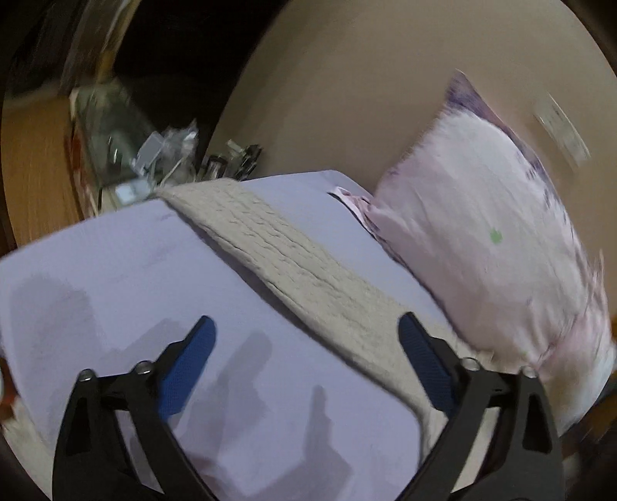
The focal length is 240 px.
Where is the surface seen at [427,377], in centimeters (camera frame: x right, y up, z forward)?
(4.5, -4.7, 7.4)

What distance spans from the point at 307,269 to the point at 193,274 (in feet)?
0.337

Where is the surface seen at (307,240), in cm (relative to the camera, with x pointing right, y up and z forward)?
(-0.2, 1.5, 25.1)

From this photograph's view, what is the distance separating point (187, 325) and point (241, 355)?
41 millimetres

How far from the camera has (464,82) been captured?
29.2 cm

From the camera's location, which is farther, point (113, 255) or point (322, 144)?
point (322, 144)

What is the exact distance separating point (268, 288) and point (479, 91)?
500mm

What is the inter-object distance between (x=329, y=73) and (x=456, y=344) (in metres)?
0.586

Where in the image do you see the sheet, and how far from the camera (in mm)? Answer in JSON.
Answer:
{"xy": [116, 262], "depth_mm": 126}

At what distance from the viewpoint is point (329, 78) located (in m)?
0.432

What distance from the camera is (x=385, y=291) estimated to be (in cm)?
27.2

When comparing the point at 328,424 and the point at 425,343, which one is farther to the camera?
the point at 328,424

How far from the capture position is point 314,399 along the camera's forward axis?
14.7cm

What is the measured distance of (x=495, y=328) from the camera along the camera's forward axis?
0.274 metres

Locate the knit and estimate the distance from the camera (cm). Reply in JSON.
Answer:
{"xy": [293, 254], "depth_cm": 22.3}

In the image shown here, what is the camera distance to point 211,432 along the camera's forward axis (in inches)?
3.81

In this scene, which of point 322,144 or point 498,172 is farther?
point 322,144

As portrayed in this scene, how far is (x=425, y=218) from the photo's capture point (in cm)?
31.0

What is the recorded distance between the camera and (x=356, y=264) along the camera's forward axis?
0.279 metres

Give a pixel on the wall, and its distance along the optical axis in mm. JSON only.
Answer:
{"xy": [366, 77], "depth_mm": 395}
